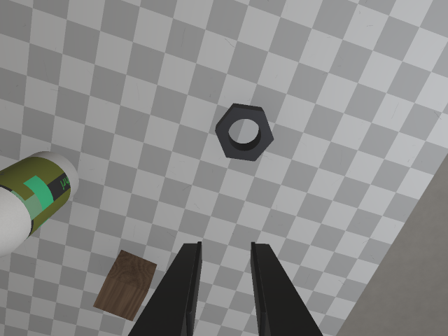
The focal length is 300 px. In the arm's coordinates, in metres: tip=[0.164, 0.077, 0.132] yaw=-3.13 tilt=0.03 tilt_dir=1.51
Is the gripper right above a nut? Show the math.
Nut: pixel (248, 148)
Where the gripper would land: (227, 140)
Error right in the picture ≈ 0.016 m
Error up in the picture ≈ -0.007 m
Picture right, in the arm's axes = (cos(yaw), sin(yaw)) = (cos(-3.13), sin(-3.13)) = (-1.000, -0.012)
Picture up, in the arm's axes = (-sin(yaw), cos(yaw)) = (0.012, -1.000)
Move = error right · picture right + error up · picture up = 0.016 · (-1.000, -0.012) + (-0.007) · (0.012, -1.000) = (-0.016, 0.007) m
New position = tip + move = (0.164, 0.077) + (-0.016, 0.007) = (0.148, 0.084) m
Distance to move = √((-0.016)² + 0.007²) = 0.017 m
Lined up (within 0.02 m)? 0.017 < 0.02, so yes
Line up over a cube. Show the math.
Cube: pixel (126, 285)
Where the gripper would land: (227, 140)
Error right in the picture ≈ -0.084 m
Error up in the picture ≈ -0.122 m
Picture right, in the arm's axes = (cos(yaw), sin(yaw)) = (cos(-3.13), sin(-3.13)) = (-1.000, -0.012)
Picture up, in the arm's axes = (-sin(yaw), cos(yaw)) = (0.012, -1.000)
Move = error right · picture right + error up · picture up = -0.084 · (-1.000, -0.012) + (-0.122) · (0.012, -1.000) = (0.083, 0.123) m
New position = tip + move = (0.164, 0.077) + (0.083, 0.123) = (0.247, 0.200) m
Distance to move = √(0.083² + 0.123²) = 0.148 m
Lined up to begin with (within 0.02 m)? 0.148 ≥ 0.02, so no
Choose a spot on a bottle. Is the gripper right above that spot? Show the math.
Bottle: pixel (33, 195)
Where the gripper would land: (227, 140)
Error right in the picture ≈ -0.130 m
Error up in the picture ≈ -0.028 m
Picture right, in the arm's axes = (cos(yaw), sin(yaw)) = (cos(-3.13), sin(-3.13)) = (-1.000, -0.012)
Picture up, in the arm's axes = (-sin(yaw), cos(yaw)) = (0.012, -1.000)
Move = error right · picture right + error up · picture up = -0.130 · (-1.000, -0.012) + (-0.028) · (0.012, -1.000) = (0.130, 0.030) m
New position = tip + move = (0.164, 0.077) + (0.130, 0.030) = (0.294, 0.107) m
Distance to move = √(0.130² + 0.030²) = 0.133 m
Lined up (within 0.02 m)? 0.133 ≥ 0.02, so no
